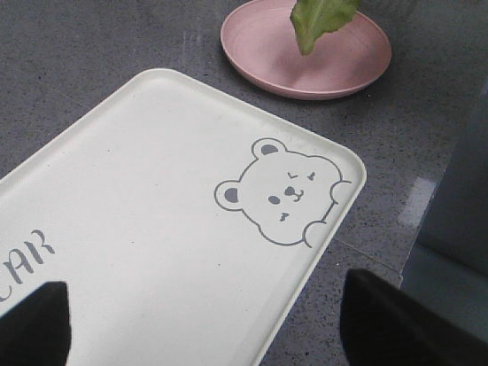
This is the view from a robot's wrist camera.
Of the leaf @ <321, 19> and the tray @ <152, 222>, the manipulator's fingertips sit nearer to the tray.
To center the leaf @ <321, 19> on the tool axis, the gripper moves 11.8 cm to the right and 7.2 cm up.
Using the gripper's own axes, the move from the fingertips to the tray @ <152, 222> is 4.0 cm to the left, 9.0 cm down and 24.2 cm forward.
